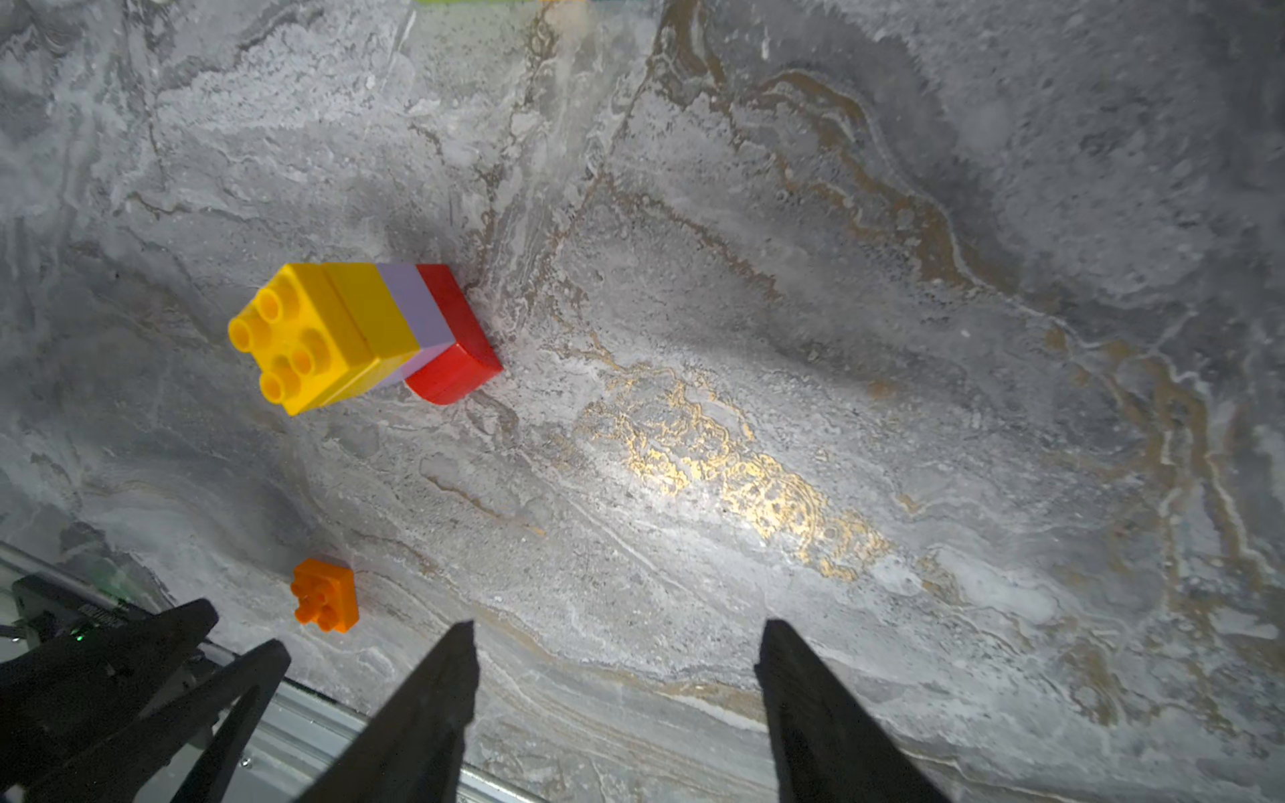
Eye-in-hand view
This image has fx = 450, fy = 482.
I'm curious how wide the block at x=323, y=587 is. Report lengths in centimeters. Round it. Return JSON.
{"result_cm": 3}
